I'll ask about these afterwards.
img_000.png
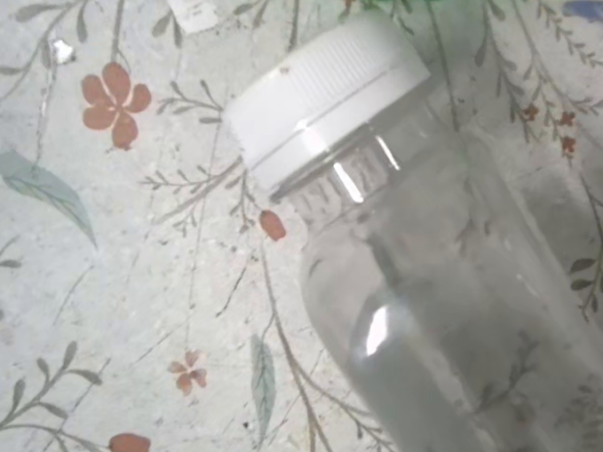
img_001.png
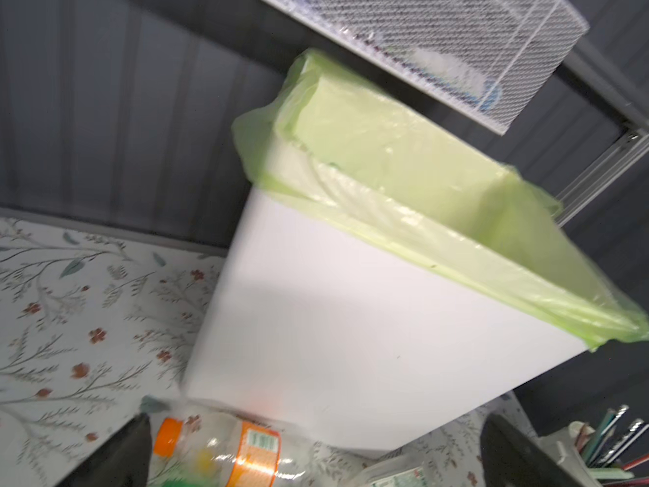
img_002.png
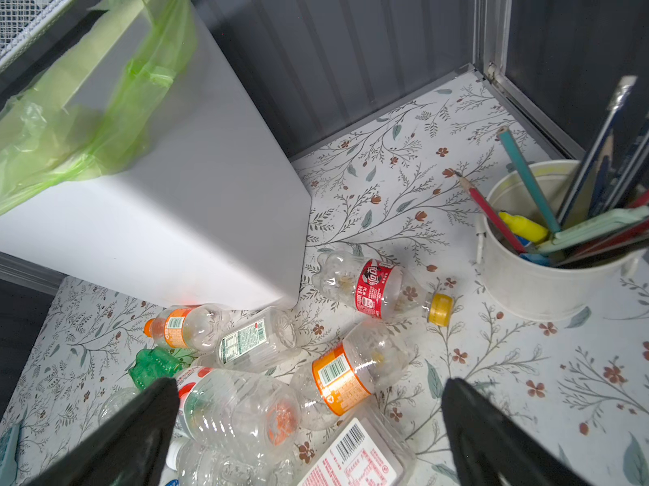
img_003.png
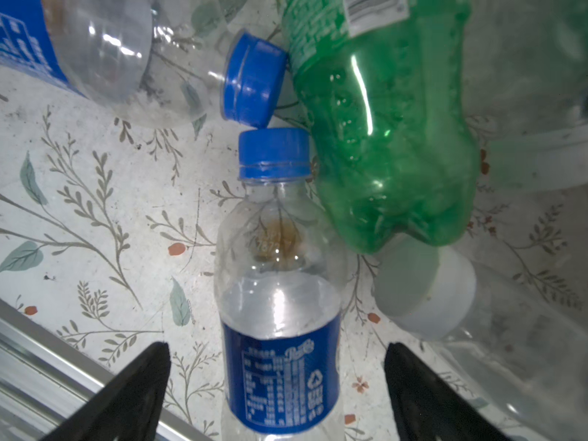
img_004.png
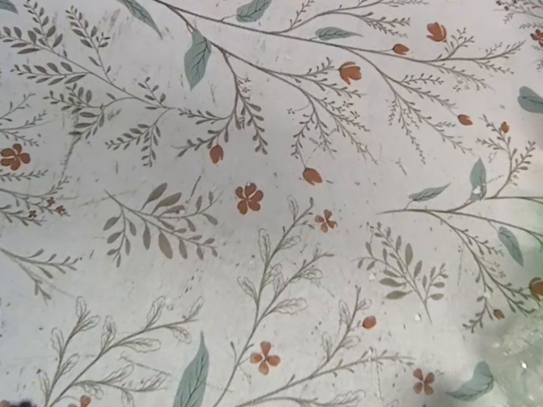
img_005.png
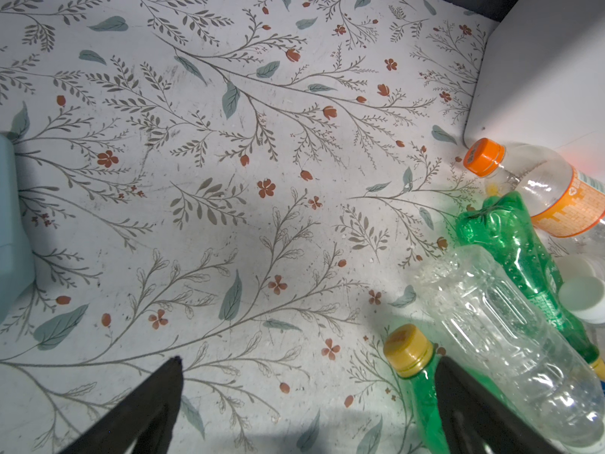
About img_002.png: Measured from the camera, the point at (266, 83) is 46.9 cm away.
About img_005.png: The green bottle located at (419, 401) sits 16.8 cm from the camera.
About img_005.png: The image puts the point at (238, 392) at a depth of 18.0 cm.
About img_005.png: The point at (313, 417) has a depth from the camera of 18.3 cm.
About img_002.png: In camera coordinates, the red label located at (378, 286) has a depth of 30.0 cm.
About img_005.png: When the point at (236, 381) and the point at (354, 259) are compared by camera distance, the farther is the point at (354, 259).
